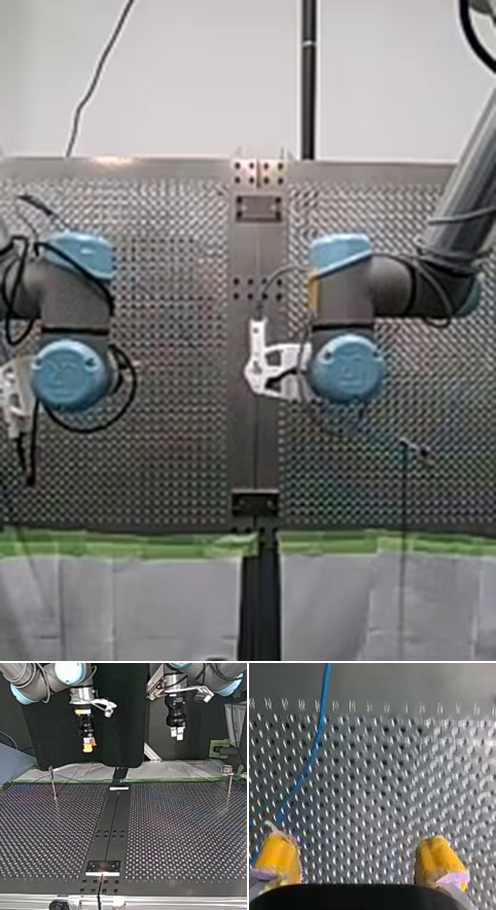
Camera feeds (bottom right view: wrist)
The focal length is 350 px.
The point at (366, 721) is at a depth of 0.417 m.
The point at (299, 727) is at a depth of 0.425 m.
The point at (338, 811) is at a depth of 0.460 m.
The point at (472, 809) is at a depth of 0.450 m.
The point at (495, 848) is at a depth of 0.466 m.
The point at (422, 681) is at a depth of 0.398 m.
